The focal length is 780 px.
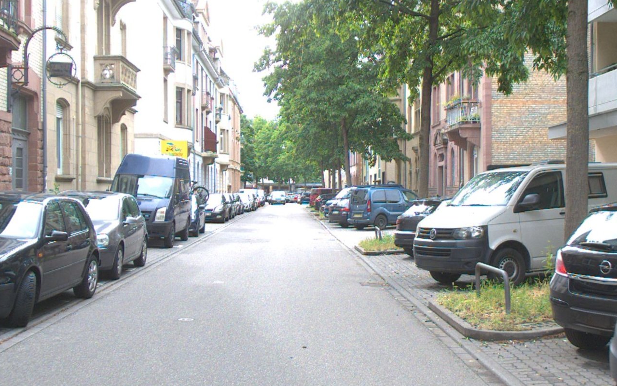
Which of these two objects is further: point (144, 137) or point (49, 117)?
point (144, 137)

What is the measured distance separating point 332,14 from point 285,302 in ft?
38.4

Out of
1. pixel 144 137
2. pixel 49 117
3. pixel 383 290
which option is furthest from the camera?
pixel 144 137

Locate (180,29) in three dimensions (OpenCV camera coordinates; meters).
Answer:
(-7.38, -8.97, 44.94)

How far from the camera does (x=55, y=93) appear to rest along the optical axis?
70.6 feet

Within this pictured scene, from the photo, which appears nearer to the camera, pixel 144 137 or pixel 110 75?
pixel 110 75

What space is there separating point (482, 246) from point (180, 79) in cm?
3484

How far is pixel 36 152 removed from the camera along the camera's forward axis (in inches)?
786

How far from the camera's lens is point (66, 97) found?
2257cm

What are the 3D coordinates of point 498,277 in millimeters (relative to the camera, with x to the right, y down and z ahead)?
(2751, 1170, 11280)

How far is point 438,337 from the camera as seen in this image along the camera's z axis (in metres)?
8.63

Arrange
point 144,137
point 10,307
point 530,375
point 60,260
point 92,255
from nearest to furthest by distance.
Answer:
point 530,375, point 10,307, point 60,260, point 92,255, point 144,137

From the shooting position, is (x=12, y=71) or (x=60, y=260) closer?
(x=60, y=260)

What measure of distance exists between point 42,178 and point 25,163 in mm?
673

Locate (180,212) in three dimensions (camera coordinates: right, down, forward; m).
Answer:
(-3.81, 0.54, 23.15)

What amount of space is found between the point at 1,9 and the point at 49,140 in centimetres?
629

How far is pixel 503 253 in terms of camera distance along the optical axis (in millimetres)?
12340

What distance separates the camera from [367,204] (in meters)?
33.6

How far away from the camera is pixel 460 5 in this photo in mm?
12457

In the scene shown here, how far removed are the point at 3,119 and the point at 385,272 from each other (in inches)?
359

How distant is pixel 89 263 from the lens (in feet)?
36.3

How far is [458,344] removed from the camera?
815cm

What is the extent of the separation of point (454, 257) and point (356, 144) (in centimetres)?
4460
